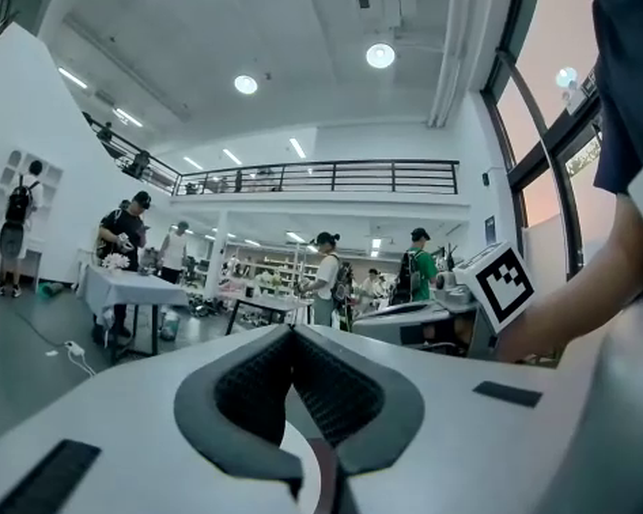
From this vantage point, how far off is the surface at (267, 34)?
9.8 ft.
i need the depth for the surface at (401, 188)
14.6 ft.
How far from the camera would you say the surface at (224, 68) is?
12.5 ft.
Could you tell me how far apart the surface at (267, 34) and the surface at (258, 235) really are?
19.2 ft.
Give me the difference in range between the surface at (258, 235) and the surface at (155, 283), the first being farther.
16.6 ft.
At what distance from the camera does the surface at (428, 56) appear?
10.4 ft.
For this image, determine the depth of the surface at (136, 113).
15.7 ft.
